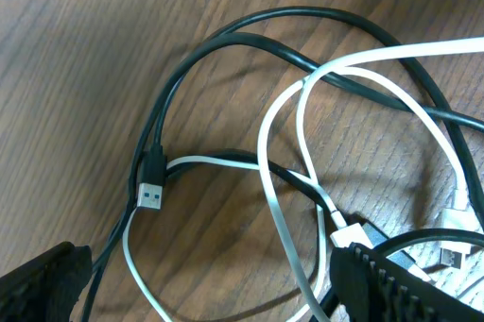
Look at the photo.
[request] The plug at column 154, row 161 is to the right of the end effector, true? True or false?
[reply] false
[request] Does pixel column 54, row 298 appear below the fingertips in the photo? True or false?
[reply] True.
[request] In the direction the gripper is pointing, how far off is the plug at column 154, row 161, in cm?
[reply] Approximately 7.5 cm.
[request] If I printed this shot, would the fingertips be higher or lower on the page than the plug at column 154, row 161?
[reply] Lower.
